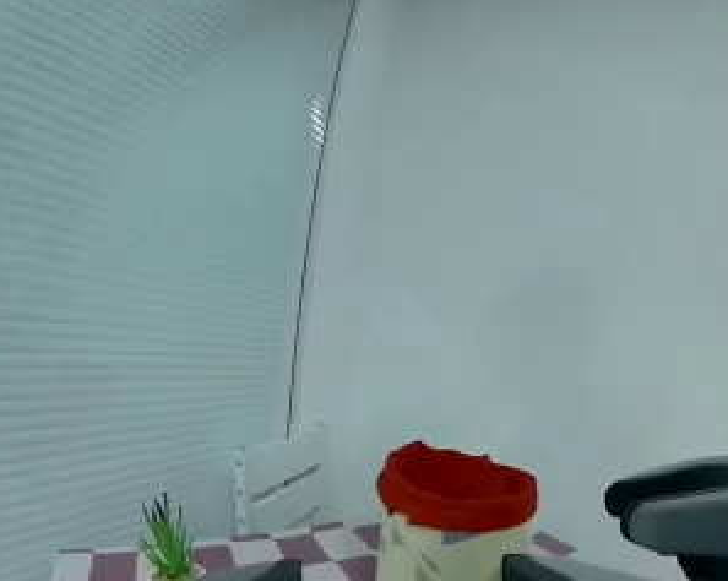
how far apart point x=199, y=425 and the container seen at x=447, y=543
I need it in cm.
57.9 cm
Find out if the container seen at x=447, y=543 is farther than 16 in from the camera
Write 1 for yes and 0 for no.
0
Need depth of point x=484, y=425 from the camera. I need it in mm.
942 mm
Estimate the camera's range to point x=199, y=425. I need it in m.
0.693 m
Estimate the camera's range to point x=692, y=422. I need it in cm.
67.8 cm
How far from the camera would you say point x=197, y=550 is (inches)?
17.1 in
